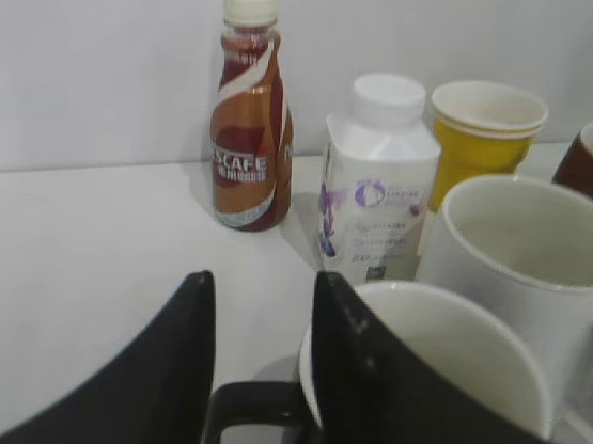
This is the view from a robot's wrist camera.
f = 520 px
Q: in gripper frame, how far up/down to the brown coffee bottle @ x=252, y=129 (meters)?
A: Down by 0.022 m.
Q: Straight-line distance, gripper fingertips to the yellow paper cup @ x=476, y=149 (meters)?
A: 0.267 m.
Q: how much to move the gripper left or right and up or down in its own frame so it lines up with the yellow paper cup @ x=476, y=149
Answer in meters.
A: Right by 0.141 m; down by 0.038 m.
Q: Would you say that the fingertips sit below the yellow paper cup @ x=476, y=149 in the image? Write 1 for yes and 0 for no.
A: 1.
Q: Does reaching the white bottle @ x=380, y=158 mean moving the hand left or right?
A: Right.
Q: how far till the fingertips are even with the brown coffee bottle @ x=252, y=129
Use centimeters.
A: 21.6 cm.
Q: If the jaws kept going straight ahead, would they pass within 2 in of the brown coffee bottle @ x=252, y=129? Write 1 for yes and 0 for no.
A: 1
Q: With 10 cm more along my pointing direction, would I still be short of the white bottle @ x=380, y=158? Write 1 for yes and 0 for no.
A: 1
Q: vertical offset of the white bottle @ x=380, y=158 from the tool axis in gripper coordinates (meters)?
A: Down by 0.021 m.
